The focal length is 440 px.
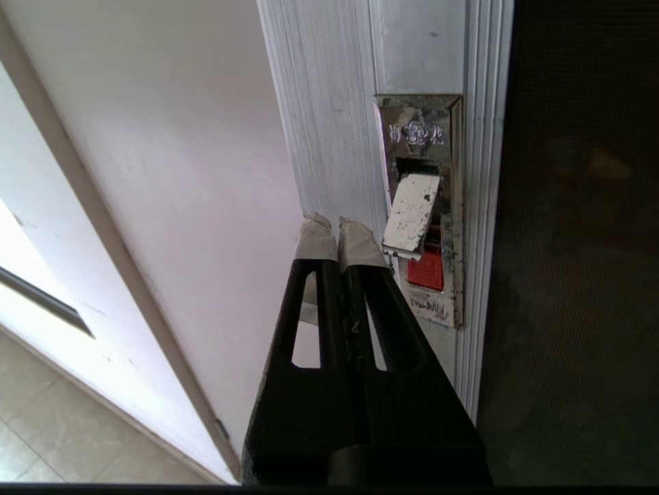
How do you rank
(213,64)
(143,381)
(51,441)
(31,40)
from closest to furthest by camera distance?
(213,64)
(31,40)
(143,381)
(51,441)

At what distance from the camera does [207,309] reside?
0.853 m

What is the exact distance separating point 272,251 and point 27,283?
1613mm

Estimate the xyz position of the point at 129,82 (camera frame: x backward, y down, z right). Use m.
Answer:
(-0.583, -0.223, -0.273)

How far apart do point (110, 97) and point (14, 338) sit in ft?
7.094

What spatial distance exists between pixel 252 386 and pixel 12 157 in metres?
0.702

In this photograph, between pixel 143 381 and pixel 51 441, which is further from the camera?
pixel 51 441

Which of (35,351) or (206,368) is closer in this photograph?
(206,368)

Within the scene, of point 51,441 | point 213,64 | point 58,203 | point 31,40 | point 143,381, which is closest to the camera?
point 213,64

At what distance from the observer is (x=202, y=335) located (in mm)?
950

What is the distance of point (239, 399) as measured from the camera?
104.5 cm

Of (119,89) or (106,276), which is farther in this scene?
(106,276)

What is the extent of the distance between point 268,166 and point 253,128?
4.9 cm

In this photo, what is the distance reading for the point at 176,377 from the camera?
1.112 metres

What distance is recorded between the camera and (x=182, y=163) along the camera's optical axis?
626mm

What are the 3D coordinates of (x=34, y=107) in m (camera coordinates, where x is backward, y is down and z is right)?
(-0.724, -0.241, -0.508)

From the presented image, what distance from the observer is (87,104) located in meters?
0.672

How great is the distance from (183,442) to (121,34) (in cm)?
137.5

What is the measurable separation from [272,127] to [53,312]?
1492mm

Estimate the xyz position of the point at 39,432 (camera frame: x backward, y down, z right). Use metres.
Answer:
(-1.814, 0.805, -1.261)

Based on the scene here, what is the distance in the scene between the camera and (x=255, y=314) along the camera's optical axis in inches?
29.95

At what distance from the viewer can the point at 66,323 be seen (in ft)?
4.922

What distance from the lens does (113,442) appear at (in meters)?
1.742
